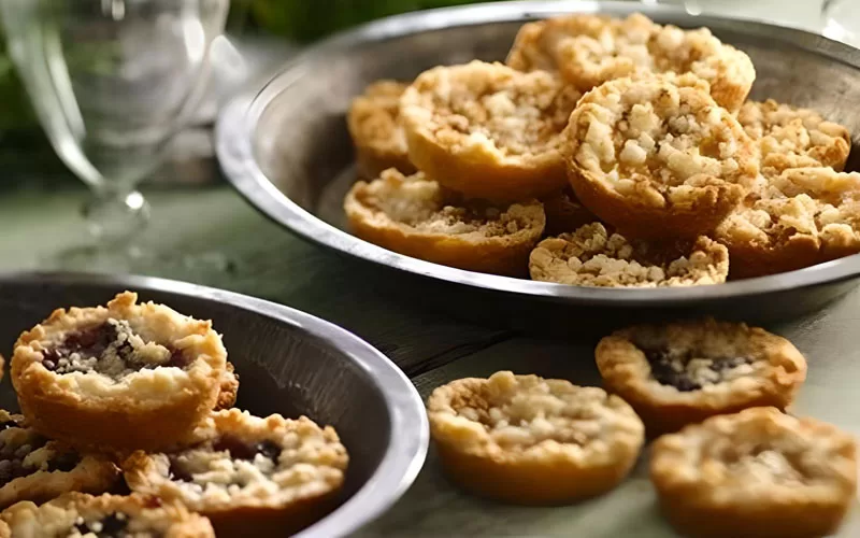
[request] How far is the surface at column 77, row 104 beyond the surface at column 11, row 306 as seen from the camera?
[reply] About 13.3cm further away.
[request] How far does the jam-filled tart located at column 119, row 376 lie from the point of view of this shot?
[reply] Looks like 58.6cm.
[request] I need the actual distance from the surface at column 77, row 104 to the surface at column 11, row 306, not the on-screen one.
[reply] About 15.5cm.
[request] Judge whether the surface at column 116, row 391 lies more than 72cm away from the camera.
[reply] No
